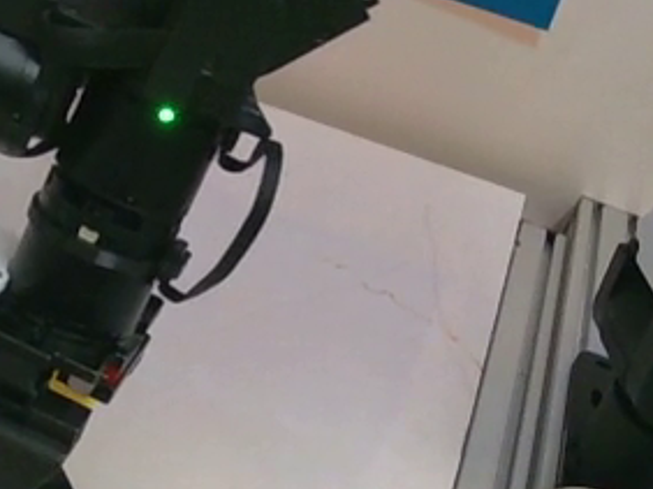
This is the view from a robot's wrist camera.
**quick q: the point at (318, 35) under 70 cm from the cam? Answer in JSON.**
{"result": true}

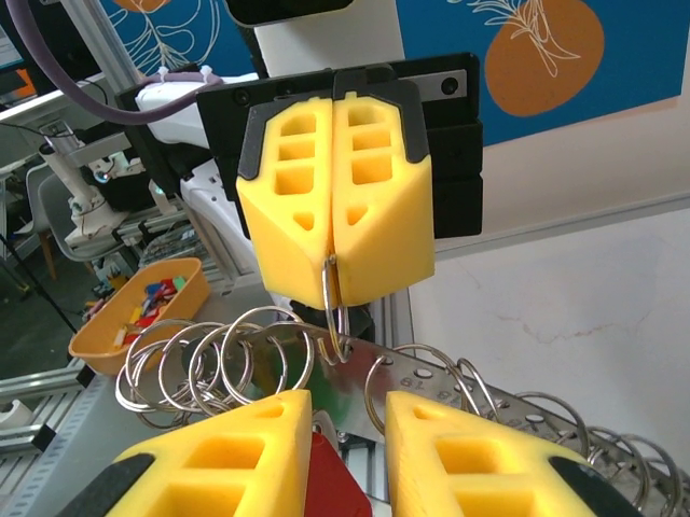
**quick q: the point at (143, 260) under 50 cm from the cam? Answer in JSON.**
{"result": false}

